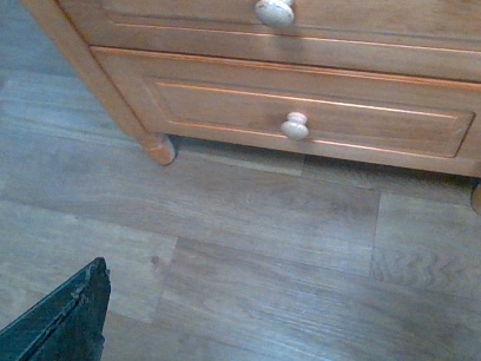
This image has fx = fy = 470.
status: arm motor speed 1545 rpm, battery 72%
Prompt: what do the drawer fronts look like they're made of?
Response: they look like they're made of wood.

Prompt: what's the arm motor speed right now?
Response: the arm motor speed is 1545 rpm.

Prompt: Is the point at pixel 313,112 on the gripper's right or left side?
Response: right

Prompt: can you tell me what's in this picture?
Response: it's a view looking down at the lower part of a wooden piece of furniture with drawers and pale round knobs, standing on a plank-patterned floor, with a dark object poking in at the bottom left.

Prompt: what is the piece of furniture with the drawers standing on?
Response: the wood-look floor

